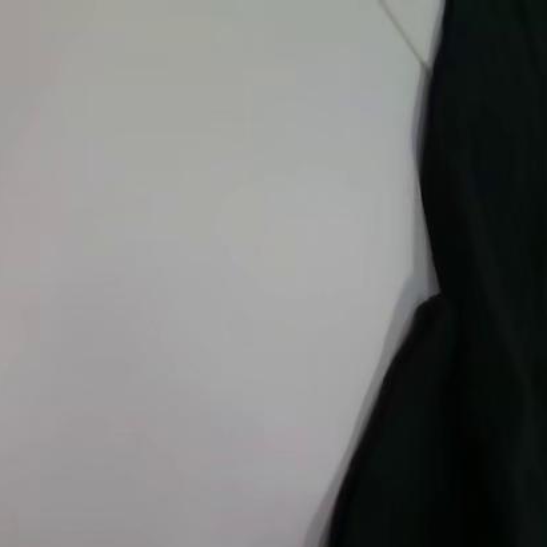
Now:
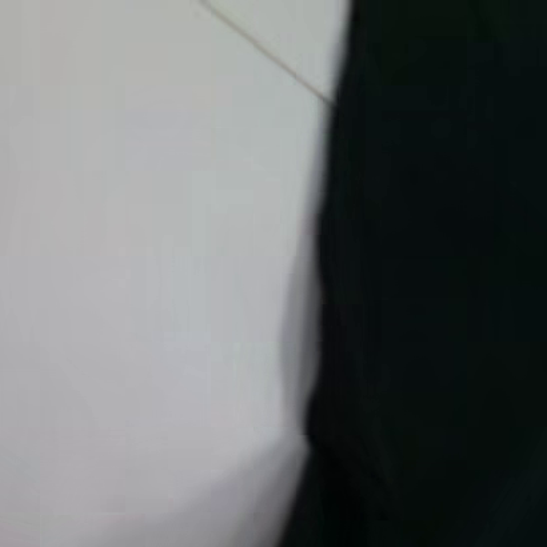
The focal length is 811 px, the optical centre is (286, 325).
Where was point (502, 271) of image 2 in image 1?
[544, 261]
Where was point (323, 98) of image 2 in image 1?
[424, 65]
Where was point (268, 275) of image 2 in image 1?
[378, 192]
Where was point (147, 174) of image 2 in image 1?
[295, 65]
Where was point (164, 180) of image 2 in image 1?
[307, 77]
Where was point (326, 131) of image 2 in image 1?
[421, 90]
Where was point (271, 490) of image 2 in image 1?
[376, 376]
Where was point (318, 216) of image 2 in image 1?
[414, 159]
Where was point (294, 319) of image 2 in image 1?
[395, 237]
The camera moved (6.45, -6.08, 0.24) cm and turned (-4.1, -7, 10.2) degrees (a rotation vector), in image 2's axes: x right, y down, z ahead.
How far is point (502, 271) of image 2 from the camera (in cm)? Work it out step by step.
Match in image 1: (544, 261)
Lens distortion: small
With the camera's turn undone = (544, 261) rotated by (4.1, 7, -10.2) degrees = (639, 141)
Shift in x = 639 - 502 = 137 px
Pixels from centre = 639 - 286 = 353 px
Depth = (focal length * move right - pixels from centre * move ahead) / shift = (811 * 6.45 - 353 * 0.24) / 137 = (5230.95 - 84.72) / 137 = 5146.23 / 137 = 37.6 cm
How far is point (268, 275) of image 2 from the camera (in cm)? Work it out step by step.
Match in image 1: (378, 192)
Lens distortion: small
With the camera's turn undone = (378, 192) rotated by (4.1, 7, -10.2) degrees = (451, 105)
Shift in x = 451 - 268 = 183 px
Pixels from centre = 451 - 286 = 165 px
Depth = (focal length * move right - pixels from centre * move ahead) / shift = (811 * 6.45 - 165 * 0.24) / 183 = (5230.95 - 39.6) / 183 = 5191.35 / 183 = 28.4 cm
